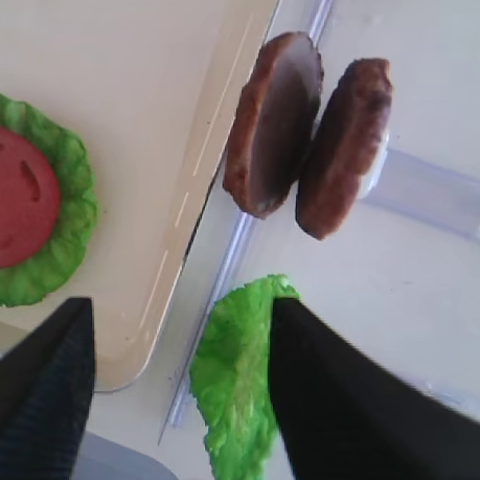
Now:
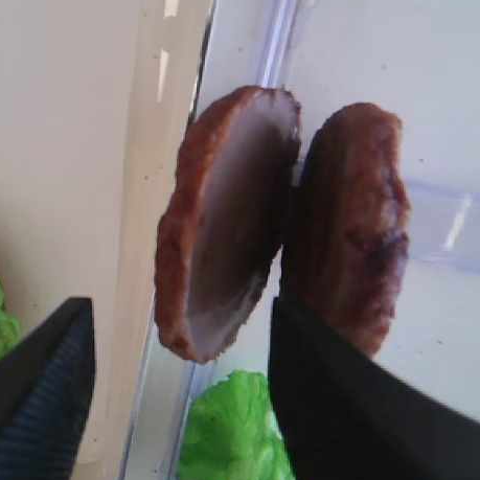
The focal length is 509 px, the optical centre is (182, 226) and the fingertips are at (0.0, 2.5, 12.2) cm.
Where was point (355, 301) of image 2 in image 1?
[358, 131]
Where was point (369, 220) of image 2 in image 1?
[370, 84]
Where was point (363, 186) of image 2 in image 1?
[366, 75]
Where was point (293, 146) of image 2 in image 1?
[315, 101]
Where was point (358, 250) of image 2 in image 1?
[363, 100]
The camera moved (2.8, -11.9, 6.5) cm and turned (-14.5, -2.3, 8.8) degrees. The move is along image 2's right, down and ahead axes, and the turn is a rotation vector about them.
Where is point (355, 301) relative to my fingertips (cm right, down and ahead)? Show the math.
In image 1: (358, 131)
Lens distortion: small
Without the rotation = (358, 131) rotated by (14.5, 2.3, -8.8) degrees = (370, -46)
Disparity in y = -46 - 301 = -347 px
Pixels from centre = -46 - 226 = -272 px
Depth = (focal length * move down - pixels from centre * move ahead) / disparity = (509 * (-11.9) - (-272) * 6.5) / (-347) = (-6057.1 - (-1768)) / (-347) = -4289.1 / (-347) = 12.4 cm
Right of the camera = (x - centre x) * depth / focal length = (355 - 182) * 12.4 / 509 = 4.2 cm
Down from the camera = (y - centre y) * depth / focal length = (301 - 226) * 12.4 / 509 = 1.8 cm
From the fingertips = (right, down, depth) - fingertips = (4.2, 1.8, 12.4) - (0.0, 2.5, 12.2) = (4.2, -0.7, 0.2) cm
Between the fingers? maybe
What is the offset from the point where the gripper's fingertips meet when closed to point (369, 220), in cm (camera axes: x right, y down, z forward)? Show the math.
In image 1: (370, 84)
Lens distortion: small
Without the rotation = (370, 84) rotated by (14.5, 2.3, -8.8) degrees = (380, -107)
Disparity in y = -107 - 220 = -327 px
Pixels from centre = -107 - 226 = -333 px
Depth = (focal length * move down - pixels from centre * move ahead) / disparity = (509 * (-11.9) - (-333) * 6.5) / (-327) = (-6057.1 - (-2164.5)) / (-327) = -3892.6 / (-327) = 11.9 cm
Right of the camera = (x - centre x) * depth / focal length = (369 - 182) * 11.9 / 509 = 4.4 cm
Down from the camera = (y - centre y) * depth / focal length = (220 - 226) * 11.9 / 509 = -0.1 cm
From the fingertips = (right, down, depth) - fingertips = (4.4, -0.1, 11.9) - (0.0, 2.5, 12.2) = (4.4, -2.6, -0.3) cm
Between the fingers? no
